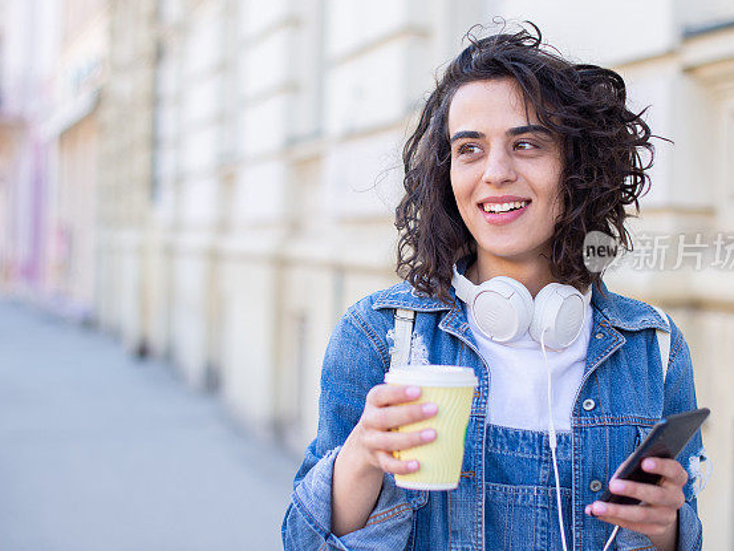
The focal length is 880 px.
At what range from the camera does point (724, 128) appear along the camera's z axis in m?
3.41

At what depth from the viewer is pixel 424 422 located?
1351mm

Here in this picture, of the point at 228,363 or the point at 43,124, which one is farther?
the point at 43,124

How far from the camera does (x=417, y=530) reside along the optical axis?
162 cm

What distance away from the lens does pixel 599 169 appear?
1668mm

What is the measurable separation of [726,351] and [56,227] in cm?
2110

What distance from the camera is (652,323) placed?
1.64m

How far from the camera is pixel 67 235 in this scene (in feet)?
68.6

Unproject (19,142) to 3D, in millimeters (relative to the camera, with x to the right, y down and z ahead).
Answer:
(-11622, -4434, 28871)

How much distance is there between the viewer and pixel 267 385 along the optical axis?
308 inches

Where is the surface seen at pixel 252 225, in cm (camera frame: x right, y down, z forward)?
(-113, -50, 861)

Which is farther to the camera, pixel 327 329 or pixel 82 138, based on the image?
pixel 82 138

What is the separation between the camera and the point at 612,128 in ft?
5.44

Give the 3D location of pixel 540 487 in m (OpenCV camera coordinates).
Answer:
(0.30, 0.37, 1.55)

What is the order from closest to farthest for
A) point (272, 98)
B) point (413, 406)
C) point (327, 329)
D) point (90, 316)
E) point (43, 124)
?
point (413, 406)
point (327, 329)
point (272, 98)
point (90, 316)
point (43, 124)

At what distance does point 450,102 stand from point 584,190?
0.31 meters

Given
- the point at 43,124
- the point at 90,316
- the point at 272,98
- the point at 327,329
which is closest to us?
the point at 327,329

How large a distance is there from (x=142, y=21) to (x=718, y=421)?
40.8 feet

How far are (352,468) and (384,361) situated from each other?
8.5 inches

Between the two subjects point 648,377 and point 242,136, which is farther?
point 242,136

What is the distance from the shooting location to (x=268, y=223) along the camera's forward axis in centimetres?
817

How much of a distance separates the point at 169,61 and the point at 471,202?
11.4m

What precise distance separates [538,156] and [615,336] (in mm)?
362
